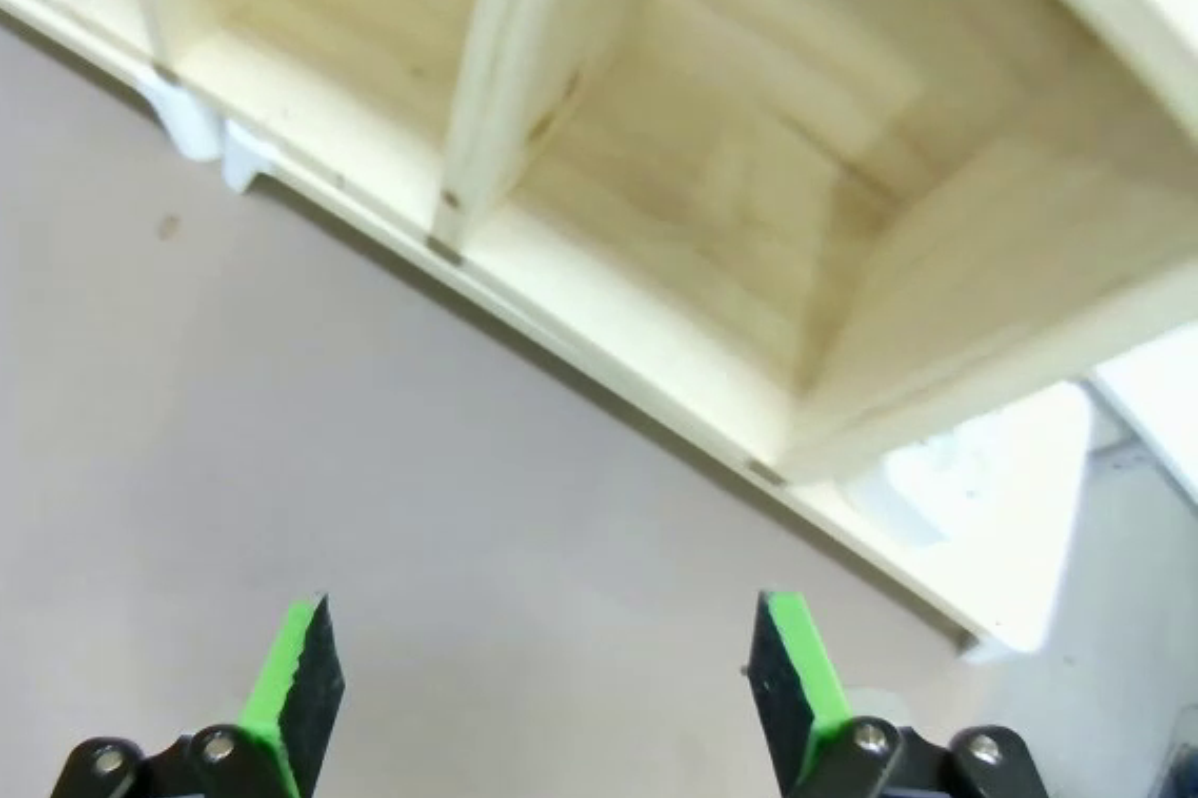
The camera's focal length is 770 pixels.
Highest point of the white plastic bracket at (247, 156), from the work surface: 5.6 centimetres.
